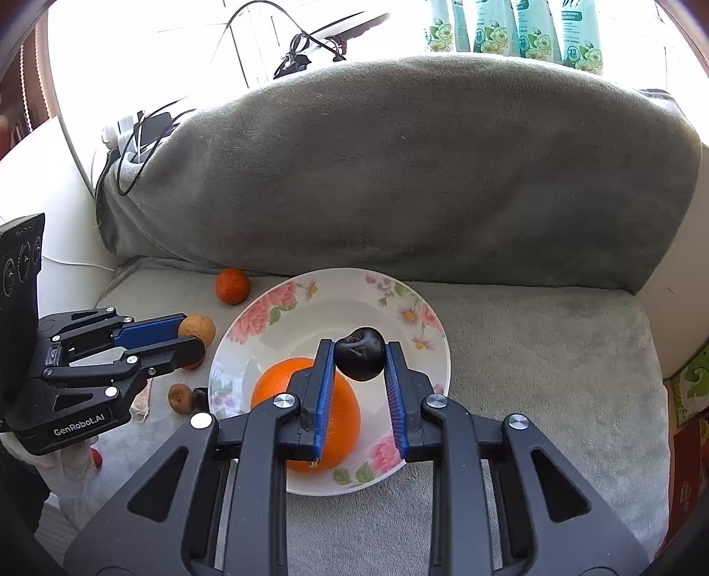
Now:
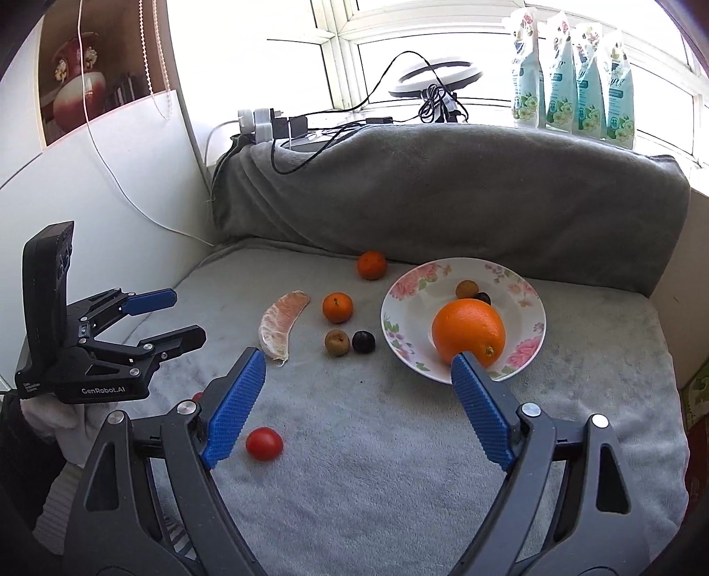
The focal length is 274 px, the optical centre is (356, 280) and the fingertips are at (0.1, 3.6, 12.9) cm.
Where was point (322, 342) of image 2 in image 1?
[168, 398]
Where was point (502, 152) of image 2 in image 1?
[361, 97]
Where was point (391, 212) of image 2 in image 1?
[234, 217]
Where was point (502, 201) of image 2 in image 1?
[379, 176]
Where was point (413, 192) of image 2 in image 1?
[247, 187]
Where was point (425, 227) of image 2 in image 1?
[281, 230]
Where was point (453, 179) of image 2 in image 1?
[295, 157]
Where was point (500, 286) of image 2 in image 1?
[388, 312]
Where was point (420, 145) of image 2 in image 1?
[241, 119]
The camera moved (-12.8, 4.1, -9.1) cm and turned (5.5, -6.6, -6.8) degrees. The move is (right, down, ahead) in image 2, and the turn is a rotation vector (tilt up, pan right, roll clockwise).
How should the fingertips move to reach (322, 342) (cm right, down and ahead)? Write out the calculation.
Match in image 1: (168, 398)
Lens distortion: too large to triangulate
Depth by eye ≈ 30.9 cm
Right of the camera ≈ -3.8 cm
Down from the camera ≈ 7.2 cm
From the fingertips = (right, down, depth) - fingertips = (-3.8, 7.2, 30.9) - (0.1, 3.6, 12.9) = (-3.9, 3.6, 18.0) cm
Would closing now pinch that exact spot? no
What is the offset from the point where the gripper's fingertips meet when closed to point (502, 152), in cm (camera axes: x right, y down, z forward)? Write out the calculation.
Match in image 1: (361, 97)
Lens distortion: too large to triangulate
Depth by eye ≈ 24.6 cm
Right of the camera ≈ 16.2 cm
Down from the camera ≈ -14.1 cm
From the fingertips = (right, down, depth) - fingertips = (16.2, -14.1, 24.6) - (0.1, 3.6, 12.9) = (16.1, -17.7, 11.7) cm
Would closing now pinch that exact spot? no
